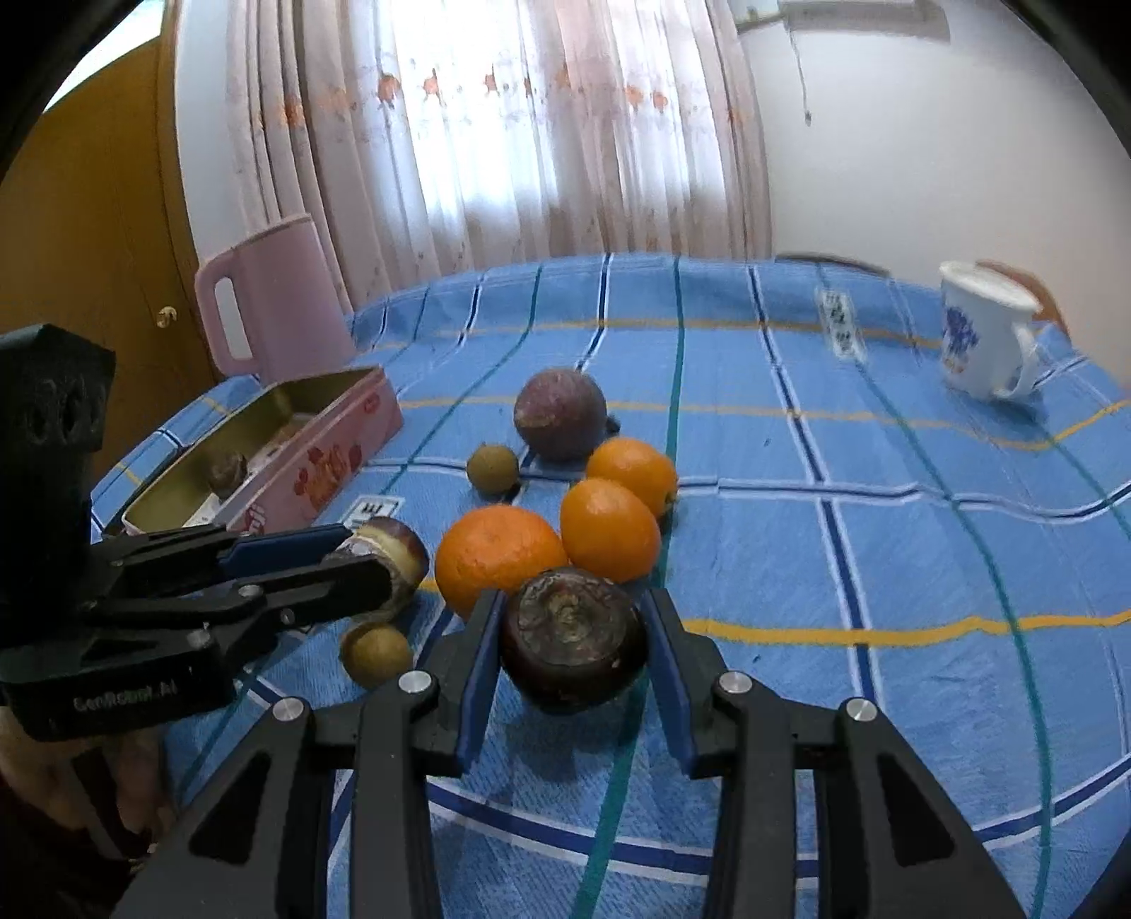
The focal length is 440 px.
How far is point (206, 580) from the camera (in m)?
0.124
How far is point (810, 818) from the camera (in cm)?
7.8
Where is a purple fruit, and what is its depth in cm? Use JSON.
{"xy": [559, 406], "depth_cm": 20.9}
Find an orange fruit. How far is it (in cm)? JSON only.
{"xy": [496, 547], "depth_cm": 14.2}
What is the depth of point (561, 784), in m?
0.103
